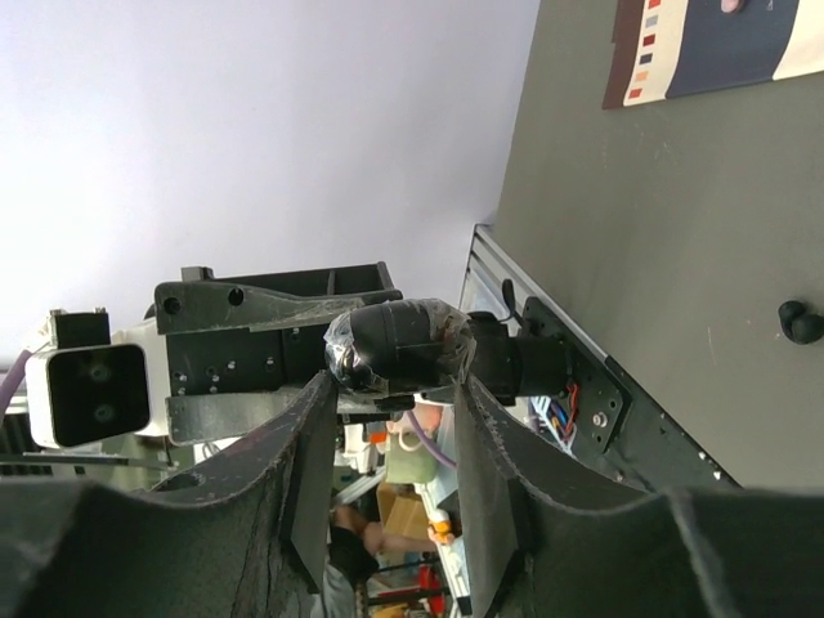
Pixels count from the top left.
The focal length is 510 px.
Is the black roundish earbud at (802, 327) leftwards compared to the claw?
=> No
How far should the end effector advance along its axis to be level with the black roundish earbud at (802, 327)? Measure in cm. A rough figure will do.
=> 9 cm
